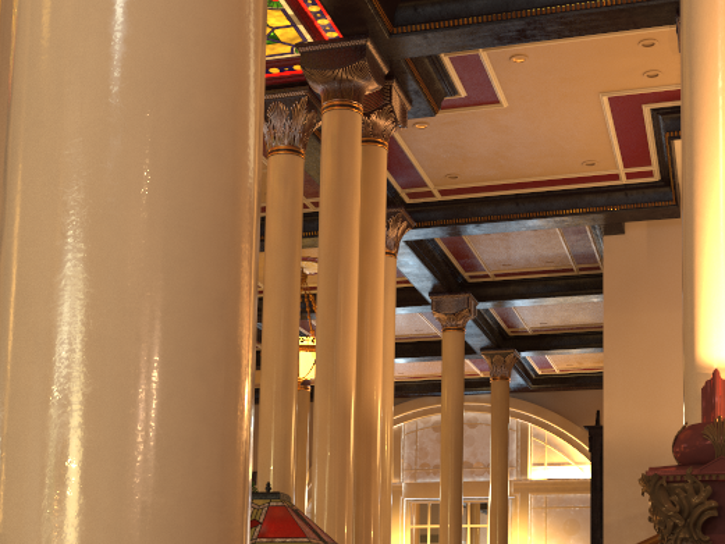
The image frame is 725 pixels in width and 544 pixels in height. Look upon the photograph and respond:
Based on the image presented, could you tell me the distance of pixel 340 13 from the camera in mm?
10417

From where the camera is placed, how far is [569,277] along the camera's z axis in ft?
61.7

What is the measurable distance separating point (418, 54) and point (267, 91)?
158 centimetres

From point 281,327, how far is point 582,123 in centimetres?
418

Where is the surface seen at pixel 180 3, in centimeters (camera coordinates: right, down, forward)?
(-24, -34, 164)

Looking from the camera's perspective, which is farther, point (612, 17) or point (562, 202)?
point (562, 202)

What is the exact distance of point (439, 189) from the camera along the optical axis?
1530 centimetres

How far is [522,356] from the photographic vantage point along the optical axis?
24.4 metres

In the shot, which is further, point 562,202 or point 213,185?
point 562,202

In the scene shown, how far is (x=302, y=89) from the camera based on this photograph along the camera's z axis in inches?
463

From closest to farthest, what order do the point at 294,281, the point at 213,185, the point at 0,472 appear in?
the point at 0,472 < the point at 213,185 < the point at 294,281

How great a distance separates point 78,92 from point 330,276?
8838mm

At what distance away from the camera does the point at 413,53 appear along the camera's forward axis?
1109cm

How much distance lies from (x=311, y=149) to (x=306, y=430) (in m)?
11.1

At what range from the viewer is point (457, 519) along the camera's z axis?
17.9 metres

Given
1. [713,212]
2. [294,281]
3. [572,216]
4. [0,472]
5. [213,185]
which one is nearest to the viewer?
[0,472]

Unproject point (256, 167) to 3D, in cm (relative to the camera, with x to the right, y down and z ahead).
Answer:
(-15, -14, 172)

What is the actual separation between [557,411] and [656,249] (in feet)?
37.9

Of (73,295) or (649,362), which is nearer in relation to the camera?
(73,295)

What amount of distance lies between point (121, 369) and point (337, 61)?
9504 mm

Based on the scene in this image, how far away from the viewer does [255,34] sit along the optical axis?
1.74 metres

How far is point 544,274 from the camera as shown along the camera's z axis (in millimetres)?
18821

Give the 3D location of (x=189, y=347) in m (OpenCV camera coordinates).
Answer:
(-0.22, 0.10, 1.53)
